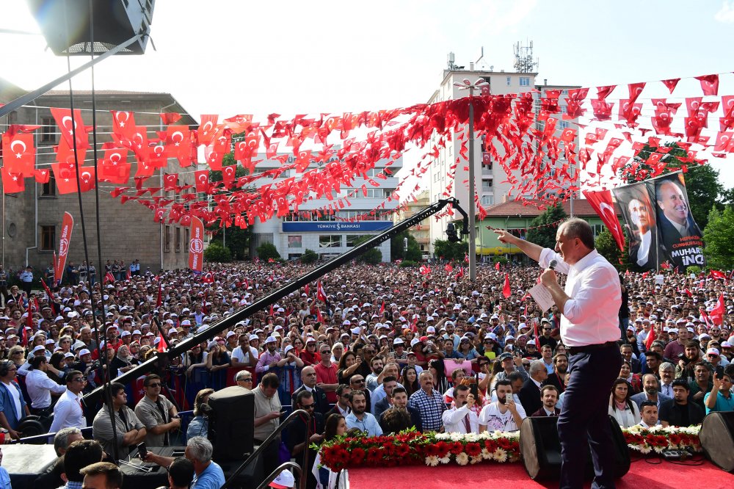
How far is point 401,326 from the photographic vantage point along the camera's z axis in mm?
12320

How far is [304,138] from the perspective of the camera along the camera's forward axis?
30.9 feet

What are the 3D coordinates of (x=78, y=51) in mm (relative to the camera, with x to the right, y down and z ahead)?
(-1831, -1225, 3475)

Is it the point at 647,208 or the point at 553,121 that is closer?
the point at 553,121

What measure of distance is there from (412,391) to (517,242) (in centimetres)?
455

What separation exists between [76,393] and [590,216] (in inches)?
2359

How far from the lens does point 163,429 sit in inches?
255

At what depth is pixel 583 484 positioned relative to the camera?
3.39m

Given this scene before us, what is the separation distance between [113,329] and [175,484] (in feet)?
24.2

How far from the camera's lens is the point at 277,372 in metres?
8.95

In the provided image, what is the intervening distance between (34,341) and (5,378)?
9.58ft

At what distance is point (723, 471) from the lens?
393 centimetres

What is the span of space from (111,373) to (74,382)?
1.99m

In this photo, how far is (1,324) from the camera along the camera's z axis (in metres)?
12.5

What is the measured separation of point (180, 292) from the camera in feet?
71.1

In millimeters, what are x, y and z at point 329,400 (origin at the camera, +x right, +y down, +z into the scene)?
(-573, 2363, 8281)

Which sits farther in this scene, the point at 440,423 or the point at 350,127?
the point at 350,127

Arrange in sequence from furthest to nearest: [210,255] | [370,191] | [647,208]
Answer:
1. [370,191]
2. [210,255]
3. [647,208]

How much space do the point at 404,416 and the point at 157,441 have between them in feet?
9.74

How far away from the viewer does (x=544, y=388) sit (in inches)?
259

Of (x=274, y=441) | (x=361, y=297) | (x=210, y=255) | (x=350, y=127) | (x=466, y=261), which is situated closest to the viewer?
(x=274, y=441)

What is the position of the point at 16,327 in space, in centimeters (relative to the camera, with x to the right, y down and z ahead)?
(-821, 195, 1280)

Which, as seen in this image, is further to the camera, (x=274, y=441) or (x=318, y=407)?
(x=318, y=407)
